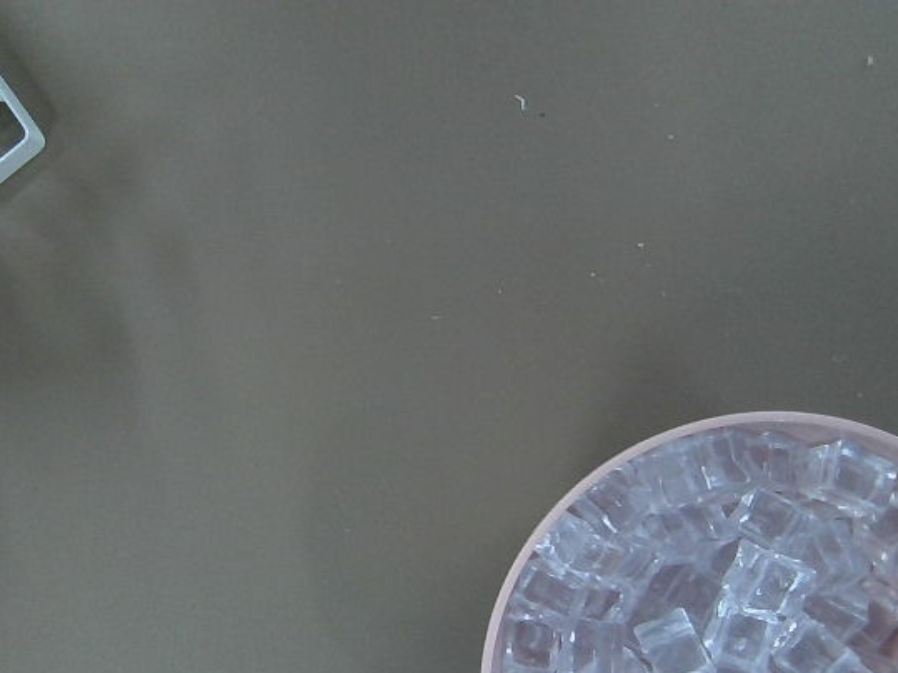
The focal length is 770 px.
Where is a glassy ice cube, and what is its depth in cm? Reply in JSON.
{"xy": [675, 650], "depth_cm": 30.4}
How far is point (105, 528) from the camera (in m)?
0.38
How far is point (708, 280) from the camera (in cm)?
35.3
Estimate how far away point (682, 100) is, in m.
0.35
